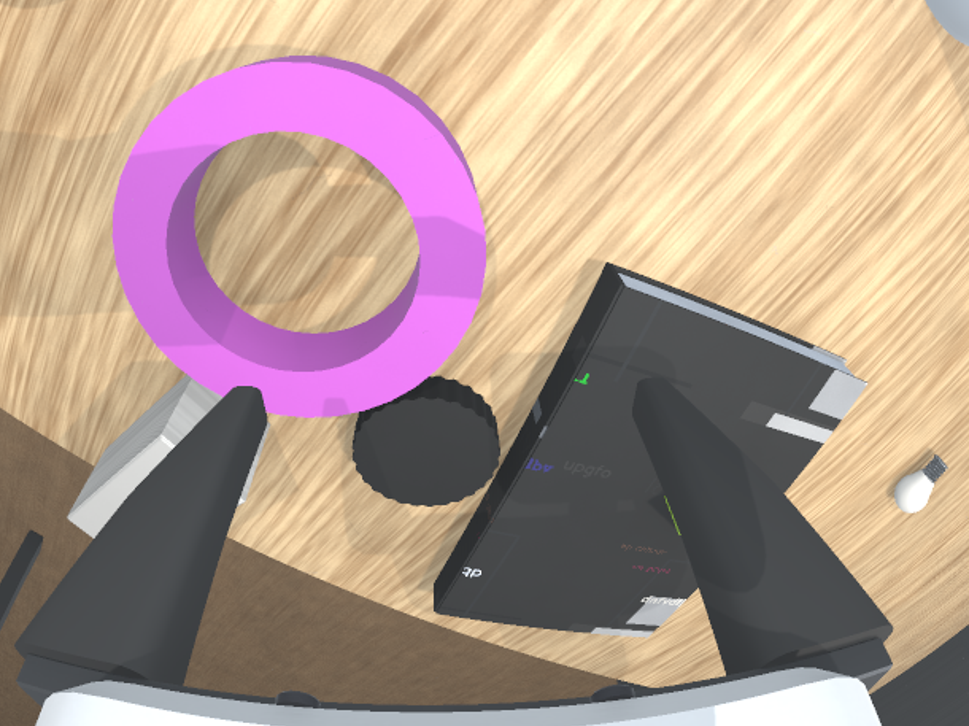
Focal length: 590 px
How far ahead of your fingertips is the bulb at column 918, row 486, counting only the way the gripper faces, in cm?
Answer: About 6 cm, forward only.
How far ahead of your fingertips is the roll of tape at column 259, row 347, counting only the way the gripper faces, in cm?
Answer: About 6 cm, forward only.
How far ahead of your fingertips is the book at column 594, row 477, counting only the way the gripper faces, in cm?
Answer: About 6 cm, forward only.
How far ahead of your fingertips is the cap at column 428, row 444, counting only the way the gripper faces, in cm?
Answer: About 6 cm, forward only.
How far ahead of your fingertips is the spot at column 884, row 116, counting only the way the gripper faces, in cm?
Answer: About 8 cm, forward only.
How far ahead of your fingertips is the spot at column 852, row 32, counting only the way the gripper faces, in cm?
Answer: About 7 cm, forward only.
